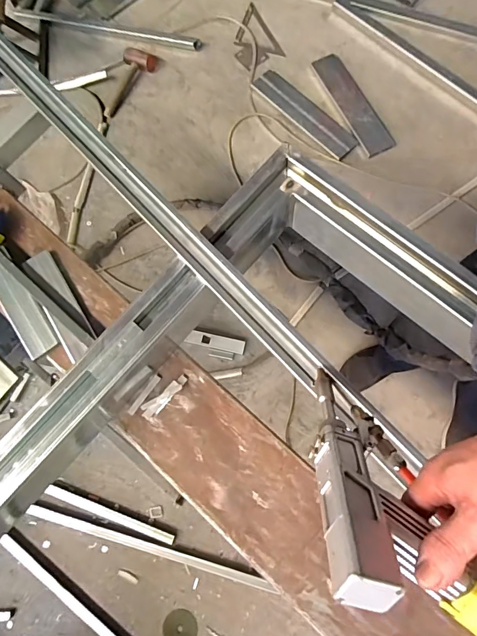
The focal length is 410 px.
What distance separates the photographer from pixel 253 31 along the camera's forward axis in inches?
62.03

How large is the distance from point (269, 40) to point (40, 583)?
195.0cm

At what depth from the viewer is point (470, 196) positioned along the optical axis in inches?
51.83

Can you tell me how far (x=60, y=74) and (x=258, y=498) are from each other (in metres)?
1.733

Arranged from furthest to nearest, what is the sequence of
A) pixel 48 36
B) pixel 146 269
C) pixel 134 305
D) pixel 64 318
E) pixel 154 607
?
1. pixel 48 36
2. pixel 146 269
3. pixel 154 607
4. pixel 64 318
5. pixel 134 305

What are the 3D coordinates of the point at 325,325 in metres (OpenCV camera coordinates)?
(0.271, 0.023, 1.293)

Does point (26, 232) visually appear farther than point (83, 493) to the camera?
No

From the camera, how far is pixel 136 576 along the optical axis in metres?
1.141

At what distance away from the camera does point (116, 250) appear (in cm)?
137.4

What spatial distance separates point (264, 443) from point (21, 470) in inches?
12.32

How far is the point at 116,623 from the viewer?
3.613ft

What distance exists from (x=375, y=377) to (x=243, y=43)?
132.5cm

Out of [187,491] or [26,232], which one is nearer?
[187,491]

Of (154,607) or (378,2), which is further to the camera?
(378,2)

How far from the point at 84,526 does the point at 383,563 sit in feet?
3.730

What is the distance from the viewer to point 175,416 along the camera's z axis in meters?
0.601

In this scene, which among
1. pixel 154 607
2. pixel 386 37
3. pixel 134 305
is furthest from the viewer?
pixel 386 37

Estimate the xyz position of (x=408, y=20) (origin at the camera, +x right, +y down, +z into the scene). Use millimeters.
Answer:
(621, -1089, 1507)

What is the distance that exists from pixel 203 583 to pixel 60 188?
4.498 feet

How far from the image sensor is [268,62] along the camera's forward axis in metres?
1.524

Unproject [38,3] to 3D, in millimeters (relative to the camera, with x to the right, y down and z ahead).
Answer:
(-799, -1258, 1651)

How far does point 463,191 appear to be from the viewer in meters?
1.323

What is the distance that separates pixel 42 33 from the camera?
5.475 ft
